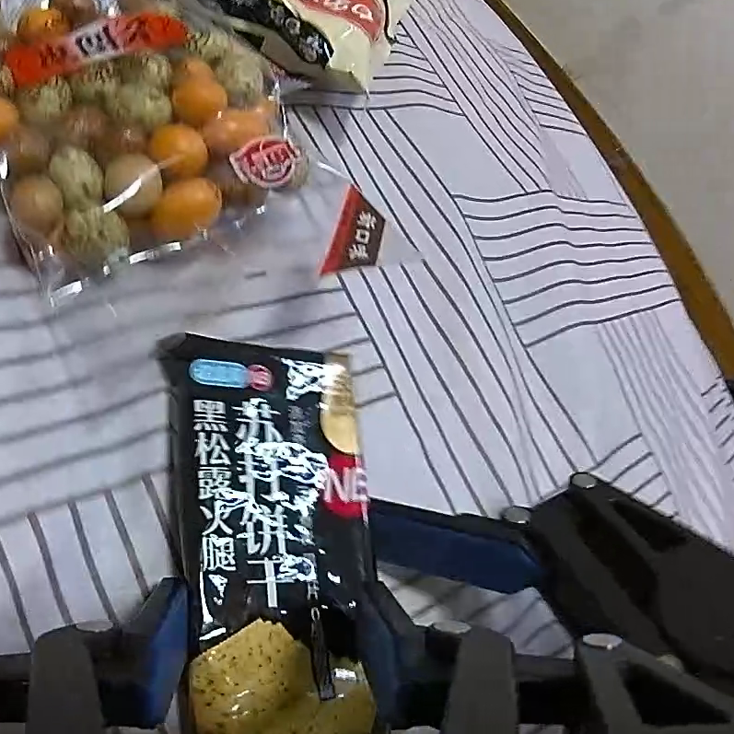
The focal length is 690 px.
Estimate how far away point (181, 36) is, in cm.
18.3
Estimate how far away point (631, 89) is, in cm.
119.7
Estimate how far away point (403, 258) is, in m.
0.24
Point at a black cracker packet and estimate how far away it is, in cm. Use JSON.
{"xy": [266, 448], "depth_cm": 16.7}
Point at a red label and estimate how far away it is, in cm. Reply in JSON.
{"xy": [128, 32], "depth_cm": 18.1}
